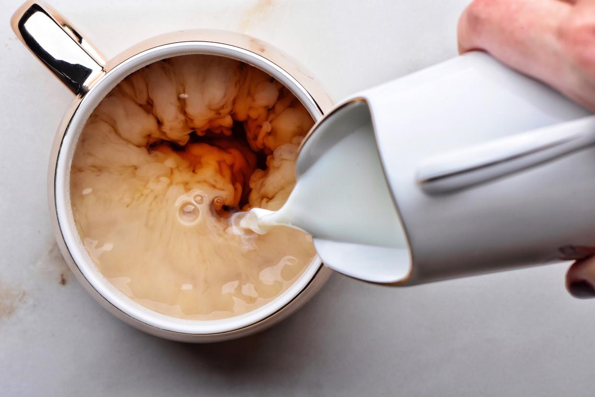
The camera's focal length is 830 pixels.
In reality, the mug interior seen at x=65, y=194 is 3.2 in wide.
